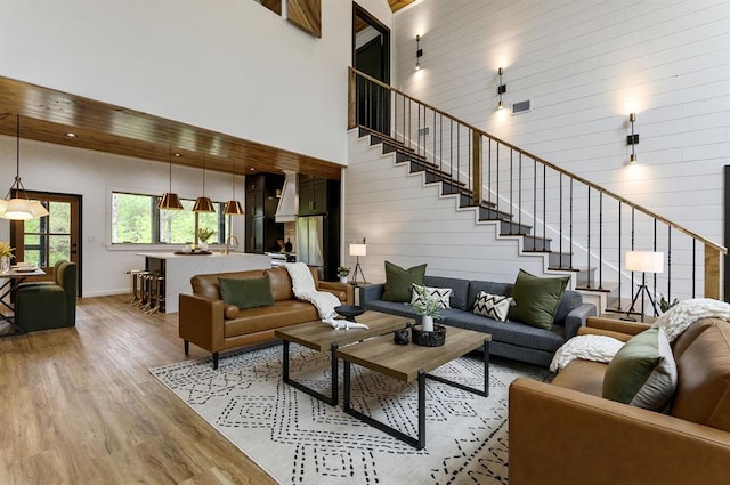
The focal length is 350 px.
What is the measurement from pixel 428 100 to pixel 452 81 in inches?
22.4

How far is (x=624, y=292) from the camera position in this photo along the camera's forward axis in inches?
175

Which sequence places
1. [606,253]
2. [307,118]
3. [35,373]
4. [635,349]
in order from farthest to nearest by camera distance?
1. [307,118]
2. [606,253]
3. [35,373]
4. [635,349]

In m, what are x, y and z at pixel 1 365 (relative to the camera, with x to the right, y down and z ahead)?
(-3.47, 1.18, 3.33)

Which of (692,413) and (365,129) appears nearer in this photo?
(692,413)

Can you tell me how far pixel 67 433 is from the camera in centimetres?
221

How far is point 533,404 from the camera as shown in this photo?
57.2 inches

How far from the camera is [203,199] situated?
6.47 meters

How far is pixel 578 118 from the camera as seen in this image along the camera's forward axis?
4793 millimetres

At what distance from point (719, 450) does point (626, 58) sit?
5026 millimetres

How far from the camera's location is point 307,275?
181 inches

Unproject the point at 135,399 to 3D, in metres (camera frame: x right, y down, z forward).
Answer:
(-1.76, 1.21, 2.67)

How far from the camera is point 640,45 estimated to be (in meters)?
4.36

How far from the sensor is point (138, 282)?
6.65 metres

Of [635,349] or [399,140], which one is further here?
[399,140]

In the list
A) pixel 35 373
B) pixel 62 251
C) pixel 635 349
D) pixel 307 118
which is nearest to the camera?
pixel 635 349

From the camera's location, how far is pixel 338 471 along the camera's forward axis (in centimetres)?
187

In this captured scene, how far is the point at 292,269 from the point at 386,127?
13.4 ft

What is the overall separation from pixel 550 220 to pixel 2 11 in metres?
6.42

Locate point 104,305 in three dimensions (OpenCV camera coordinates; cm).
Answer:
(-469, 113, 627)

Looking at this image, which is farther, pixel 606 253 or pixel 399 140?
pixel 399 140

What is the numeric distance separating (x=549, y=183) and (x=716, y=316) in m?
3.62

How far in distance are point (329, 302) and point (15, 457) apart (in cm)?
271
